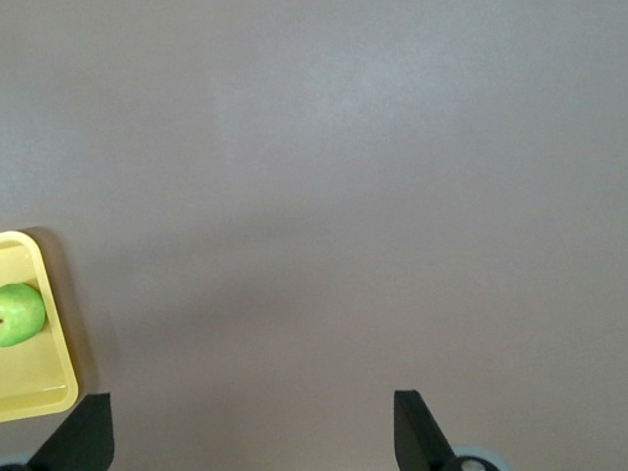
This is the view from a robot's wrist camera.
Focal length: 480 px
Give an estimate of the distance between the surface at column 558, row 114 and the surface at column 393, row 134. (in mm) Roughly is fine. 210mm
Depth to the surface at column 558, row 114, please. (in mm) Roughly is fine. 625mm
how far is it the surface at column 260, row 20 to the surface at column 587, row 154
(in mm) Roughly is fine. 454mm
How far away from the viewer does the surface at column 393, row 134 sit in mm? Roughly is fine. 625mm
How far is the surface at column 369, row 202 away from the surface at column 553, row 46 in mm? Roughly is fine. 298mm
